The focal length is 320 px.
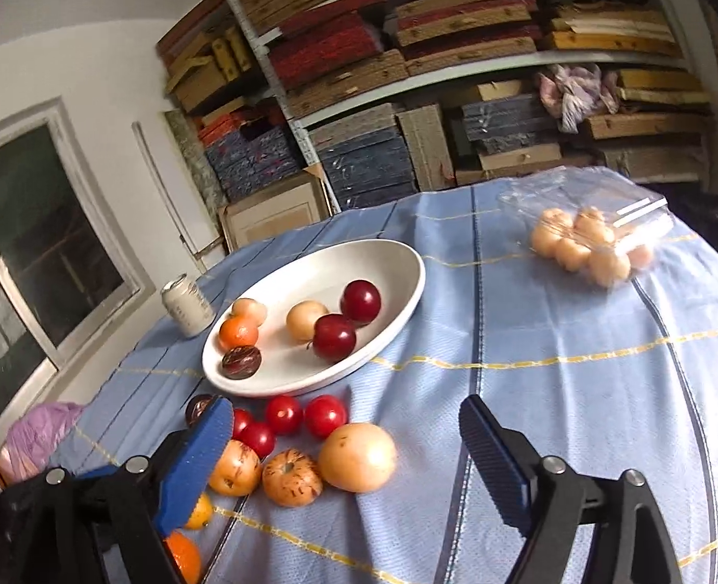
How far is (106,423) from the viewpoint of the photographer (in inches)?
13.43

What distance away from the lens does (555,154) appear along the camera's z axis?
1019 mm

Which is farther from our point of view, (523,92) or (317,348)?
(523,92)

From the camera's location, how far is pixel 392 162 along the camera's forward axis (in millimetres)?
1311

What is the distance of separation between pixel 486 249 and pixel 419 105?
45.18 inches

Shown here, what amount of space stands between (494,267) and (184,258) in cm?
156.1

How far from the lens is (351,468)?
158mm

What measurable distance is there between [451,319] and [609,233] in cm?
17.6

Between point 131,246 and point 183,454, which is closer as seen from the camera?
point 183,454

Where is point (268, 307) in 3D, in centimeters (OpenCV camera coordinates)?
(-12.0, 2.0, 40.9)

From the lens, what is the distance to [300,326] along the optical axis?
311 mm

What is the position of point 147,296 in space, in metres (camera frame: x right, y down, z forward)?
(-0.988, 0.007, 1.259)

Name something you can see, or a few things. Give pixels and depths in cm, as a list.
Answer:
- white plate [402, 269]: 34.5 cm
- pale yellow fruit [356, 457]: 16.0 cm
- blue-clothed desk [584, 389]: 16.7 cm

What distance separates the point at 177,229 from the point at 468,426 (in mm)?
1704

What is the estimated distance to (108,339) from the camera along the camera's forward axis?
3.346 feet

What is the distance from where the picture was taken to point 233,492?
178 mm

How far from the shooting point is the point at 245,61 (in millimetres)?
1211
